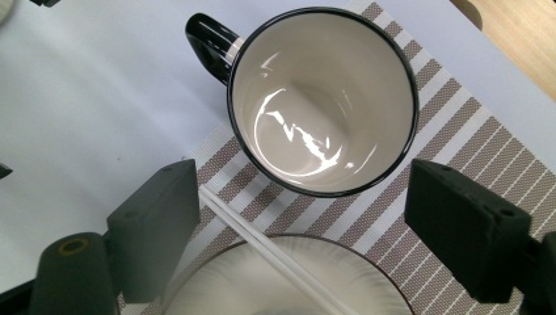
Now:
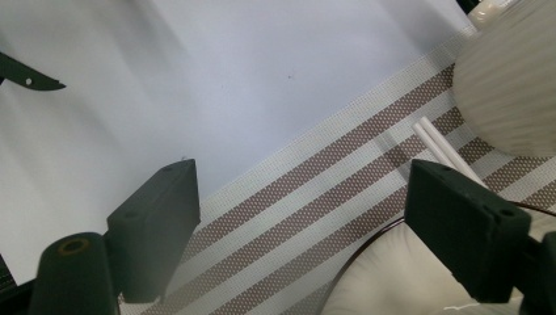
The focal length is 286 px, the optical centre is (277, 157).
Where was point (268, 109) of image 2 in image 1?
[103, 189]
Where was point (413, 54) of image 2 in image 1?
[214, 122]
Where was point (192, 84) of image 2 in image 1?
[34, 180]
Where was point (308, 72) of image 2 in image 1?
[132, 152]
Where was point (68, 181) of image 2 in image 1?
out of view
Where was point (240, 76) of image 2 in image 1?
[76, 166]
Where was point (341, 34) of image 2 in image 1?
[154, 116]
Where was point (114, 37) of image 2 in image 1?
out of view
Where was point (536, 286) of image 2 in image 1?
on the gripper
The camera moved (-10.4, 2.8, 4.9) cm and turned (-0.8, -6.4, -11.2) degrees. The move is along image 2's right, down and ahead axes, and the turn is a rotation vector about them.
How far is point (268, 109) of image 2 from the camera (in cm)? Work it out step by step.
Match in image 1: (103, 189)
Lens distortion: small
Without the rotation = (103, 189) rotated by (0.8, 6.4, 11.2) degrees = (142, 154)
Shift in x = 142 − 268 = -126 px
Pixels from centre = 142 − 277 = -135 px
Depth = (focal length × move right − pixels from centre × move ahead) / shift = (286 × (-10.4) − (-135) × 4.9) / (-126) = (-2974.4 − (-661.5)) / (-126) = -2312.9 / (-126) = 18.4 cm
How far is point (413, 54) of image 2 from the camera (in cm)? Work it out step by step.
Match in image 1: (214, 122)
Lens distortion: small
Without the rotation = (214, 122) rotated by (0.8, 6.4, 11.2) degrees = (255, 110)
Shift in x = 255 − 413 = -158 px
Pixels from centre = 255 − 277 = -22 px
Depth = (focal length × move right − pixels from centre × move ahead) / shift = (286 × (-10.4) − (-22) × 4.9) / (-158) = (-2974.4 − (-107.8)) / (-158) = -2866.6 / (-158) = 18.1 cm
